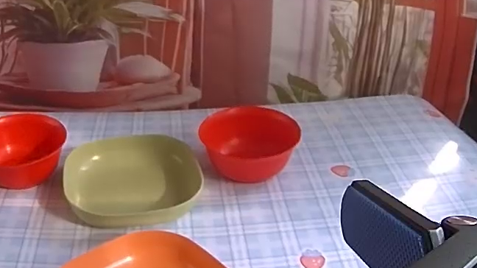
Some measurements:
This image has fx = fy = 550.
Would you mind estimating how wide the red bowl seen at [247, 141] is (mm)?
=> Approximately 111 millimetres.
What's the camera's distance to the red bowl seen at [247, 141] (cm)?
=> About 67.4 centimetres from the camera.
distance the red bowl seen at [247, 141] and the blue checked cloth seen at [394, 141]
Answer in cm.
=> Approximately 20.5 centimetres.
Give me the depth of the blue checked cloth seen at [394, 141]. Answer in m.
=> That's 0.685 metres.
